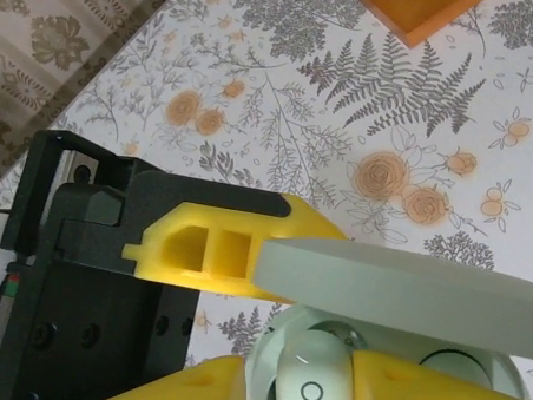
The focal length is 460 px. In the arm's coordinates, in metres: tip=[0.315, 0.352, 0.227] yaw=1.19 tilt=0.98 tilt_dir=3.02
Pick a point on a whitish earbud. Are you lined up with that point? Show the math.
Whitish earbud: at (313, 392)
Going straight down, the gripper lands at: (298, 376)
Error right in the image ≈ 0.005 m
Error up in the image ≈ -0.004 m
Image right, in the arm's axes = (cos(yaw), sin(yaw)) = (cos(1.19), sin(1.19)) = (0.372, 0.928)
Image up, in the arm's axes = (-sin(yaw), cos(yaw)) = (-0.928, 0.372)
Move = error right × image right + error up × image up = 0.005 × (0.372, 0.928) + (-0.004) × (-0.928, 0.372) = (0.006, 0.003) m
Target = tip + move = (0.315, 0.352) + (0.006, 0.003) = (0.321, 0.355) m
Length of the move = √(0.006² + 0.003²) = 0.007 m
Lined up (within 0.02 m)? 0.007 < 0.02, so yes
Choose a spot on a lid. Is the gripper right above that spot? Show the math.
Lid: at (429, 296)
Going straight down, the gripper lands at: (298, 376)
Error right in the image ≈ 0.030 m
Error up in the image ≈ 0.005 m
Image right, in the arm's axes = (cos(yaw), sin(yaw)) = (cos(1.19), sin(1.19)) = (0.372, 0.928)
Image up, in the arm's axes = (-sin(yaw), cos(yaw)) = (-0.928, 0.372)
Move = error right × image right + error up × image up = 0.030 × (0.372, 0.928) + 0.005 × (-0.928, 0.372) = (0.007, 0.030) m
Target = tip + move = (0.315, 0.352) + (0.007, 0.030) = (0.322, 0.382) m
Length of the move = √(0.007² + 0.030²) = 0.031 m
Lined up (within 0.02 m)? 0.031 ≥ 0.02, so no
